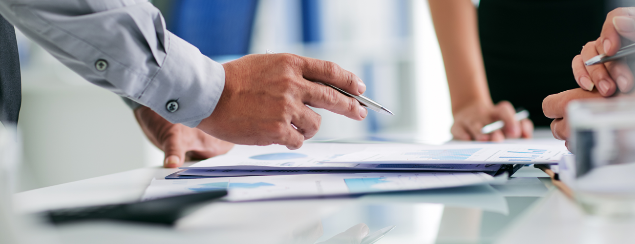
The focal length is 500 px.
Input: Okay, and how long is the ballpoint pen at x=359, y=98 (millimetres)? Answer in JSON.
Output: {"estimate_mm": 142}
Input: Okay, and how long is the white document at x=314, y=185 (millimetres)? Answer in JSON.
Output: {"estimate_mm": 277}
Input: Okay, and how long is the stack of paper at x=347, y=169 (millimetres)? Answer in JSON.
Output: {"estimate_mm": 370}
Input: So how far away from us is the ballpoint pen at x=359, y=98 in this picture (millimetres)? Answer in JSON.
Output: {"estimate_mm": 507}
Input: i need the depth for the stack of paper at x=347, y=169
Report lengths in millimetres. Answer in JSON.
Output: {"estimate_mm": 462}
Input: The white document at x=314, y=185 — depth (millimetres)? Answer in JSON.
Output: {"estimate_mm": 402}
